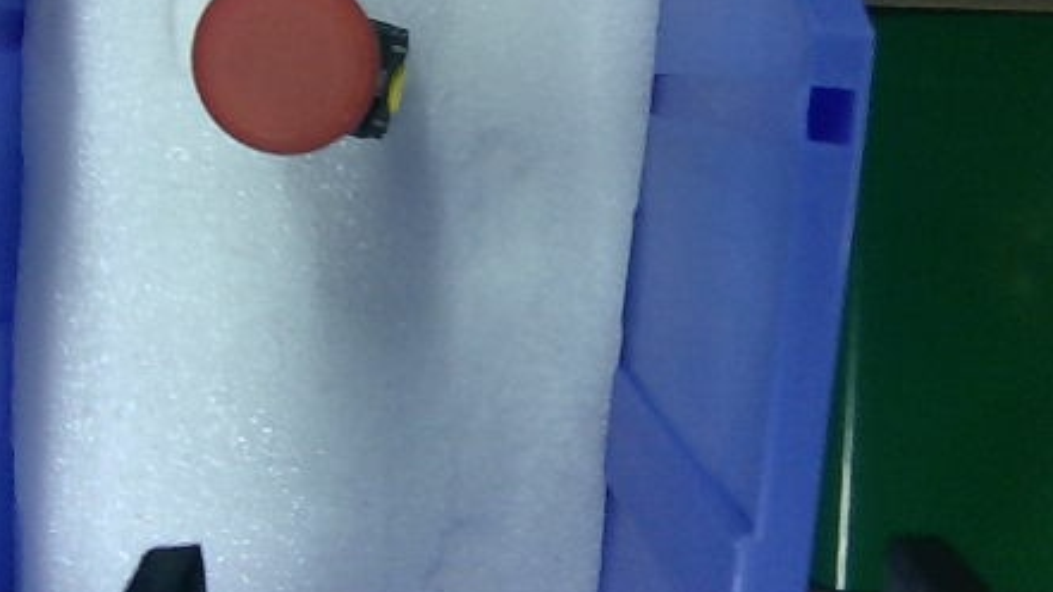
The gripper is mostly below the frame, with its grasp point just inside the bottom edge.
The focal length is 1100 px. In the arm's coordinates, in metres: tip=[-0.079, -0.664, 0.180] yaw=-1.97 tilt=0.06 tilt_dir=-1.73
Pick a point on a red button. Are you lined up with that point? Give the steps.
Red button: at (287, 51)
Where the gripper would land: (468, 337)
Error right in the image: about -0.041 m
Error up in the image: about 0.076 m
Image right, in the arm's axes = (cos(yaw), sin(yaw)) = (cos(-1.97), sin(-1.97)) = (-0.389, -0.921)
Image up, in the arm's axes = (-sin(yaw), cos(yaw)) = (0.921, -0.389)
Move = error right * image right + error up * image up = -0.041 * (-0.389, -0.921) + 0.076 * (0.921, -0.389) = (0.086, 0.008) m
Target = tip + move = (-0.079, -0.664) + (0.086, 0.008) = (0.007, -0.656) m
Length of the move = sqrt(0.086^2 + 0.008^2) = 0.086 m
Lined up (within 0.02 m)? 0.086 >= 0.02, so no
